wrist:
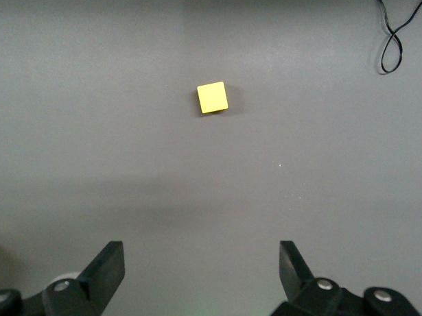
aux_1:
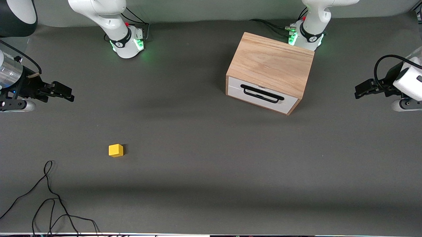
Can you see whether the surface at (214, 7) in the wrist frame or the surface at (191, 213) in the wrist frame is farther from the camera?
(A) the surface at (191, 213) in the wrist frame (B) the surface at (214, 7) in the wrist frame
(A)
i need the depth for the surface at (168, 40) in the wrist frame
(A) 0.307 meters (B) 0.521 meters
(B)
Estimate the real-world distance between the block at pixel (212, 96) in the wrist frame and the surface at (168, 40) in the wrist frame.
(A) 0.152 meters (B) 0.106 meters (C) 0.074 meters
(A)
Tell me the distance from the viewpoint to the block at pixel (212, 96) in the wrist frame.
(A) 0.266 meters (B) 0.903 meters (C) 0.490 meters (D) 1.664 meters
(C)
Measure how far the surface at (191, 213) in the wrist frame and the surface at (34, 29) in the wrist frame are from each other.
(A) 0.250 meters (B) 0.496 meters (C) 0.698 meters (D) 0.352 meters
(B)
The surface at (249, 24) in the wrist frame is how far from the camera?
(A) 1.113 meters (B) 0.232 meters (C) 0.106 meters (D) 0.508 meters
(D)
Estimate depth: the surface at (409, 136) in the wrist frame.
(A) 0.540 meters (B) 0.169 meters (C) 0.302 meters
(A)
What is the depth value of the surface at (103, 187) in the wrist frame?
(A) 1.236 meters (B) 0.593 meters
(B)
